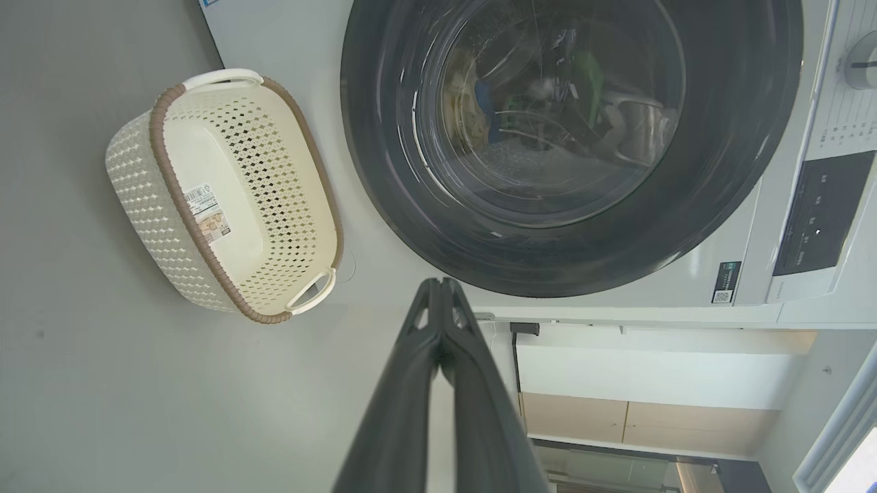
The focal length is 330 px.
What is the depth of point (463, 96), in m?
0.446
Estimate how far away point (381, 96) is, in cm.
42.1
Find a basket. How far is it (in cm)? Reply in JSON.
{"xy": [214, 165], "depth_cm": 49.3}
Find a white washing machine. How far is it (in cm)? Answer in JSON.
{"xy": [595, 153], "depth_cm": 42.5}
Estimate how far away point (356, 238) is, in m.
0.573
